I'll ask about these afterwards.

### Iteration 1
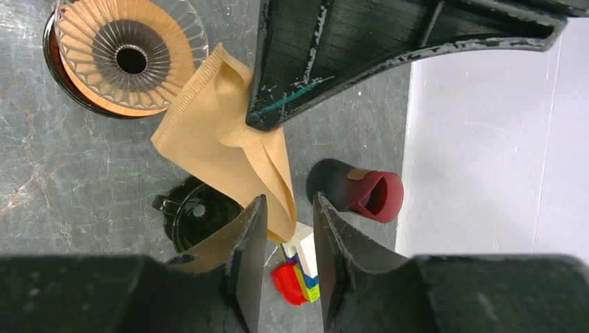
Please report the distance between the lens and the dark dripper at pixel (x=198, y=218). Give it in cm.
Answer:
about 39.1 cm
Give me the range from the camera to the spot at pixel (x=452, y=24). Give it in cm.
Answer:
about 10.5 cm
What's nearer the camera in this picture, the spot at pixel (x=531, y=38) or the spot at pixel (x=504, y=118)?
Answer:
the spot at pixel (x=531, y=38)
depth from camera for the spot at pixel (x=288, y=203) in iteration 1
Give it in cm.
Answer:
about 16.7 cm
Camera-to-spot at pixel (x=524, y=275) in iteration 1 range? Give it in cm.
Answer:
about 3.3 cm

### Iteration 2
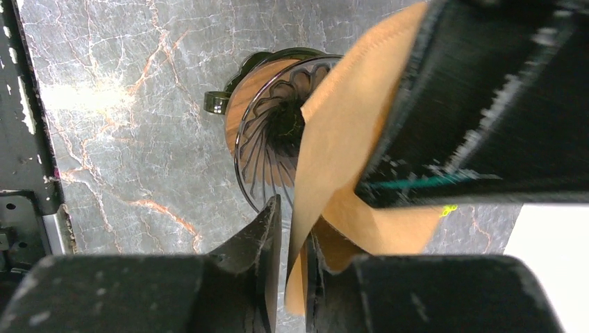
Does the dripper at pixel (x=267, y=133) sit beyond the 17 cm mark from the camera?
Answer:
yep

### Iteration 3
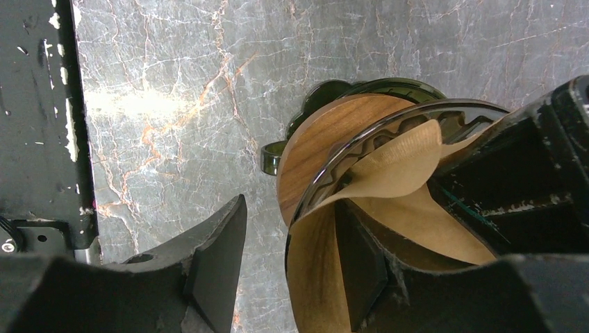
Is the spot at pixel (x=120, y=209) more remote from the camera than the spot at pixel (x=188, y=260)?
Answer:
yep
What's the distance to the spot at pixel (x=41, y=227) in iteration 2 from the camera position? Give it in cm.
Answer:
about 27.6 cm

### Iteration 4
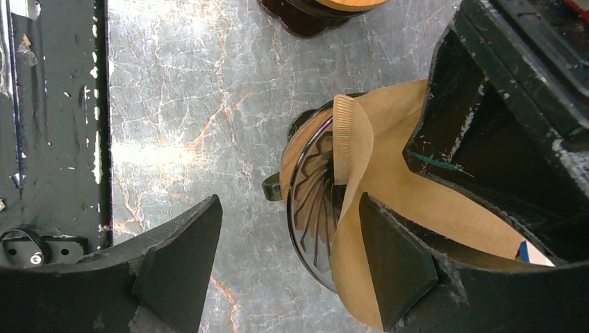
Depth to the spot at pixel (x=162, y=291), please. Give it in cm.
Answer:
about 8.2 cm
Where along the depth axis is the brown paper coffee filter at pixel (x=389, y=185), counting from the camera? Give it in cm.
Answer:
about 15.4 cm
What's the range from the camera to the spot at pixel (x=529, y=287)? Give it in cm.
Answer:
about 4.6 cm
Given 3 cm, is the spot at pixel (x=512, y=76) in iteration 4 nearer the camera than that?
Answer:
nope
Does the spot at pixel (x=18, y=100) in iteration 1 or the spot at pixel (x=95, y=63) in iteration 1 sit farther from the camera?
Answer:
the spot at pixel (x=18, y=100) in iteration 1
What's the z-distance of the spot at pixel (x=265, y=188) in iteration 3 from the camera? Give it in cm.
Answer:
about 25.8 cm
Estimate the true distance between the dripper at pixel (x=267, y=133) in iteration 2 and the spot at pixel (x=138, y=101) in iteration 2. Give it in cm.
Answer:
about 13.3 cm
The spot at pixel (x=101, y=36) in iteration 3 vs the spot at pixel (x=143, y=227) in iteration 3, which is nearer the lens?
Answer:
the spot at pixel (x=101, y=36) in iteration 3
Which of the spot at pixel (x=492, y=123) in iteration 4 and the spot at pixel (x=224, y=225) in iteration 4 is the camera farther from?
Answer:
the spot at pixel (x=224, y=225) in iteration 4
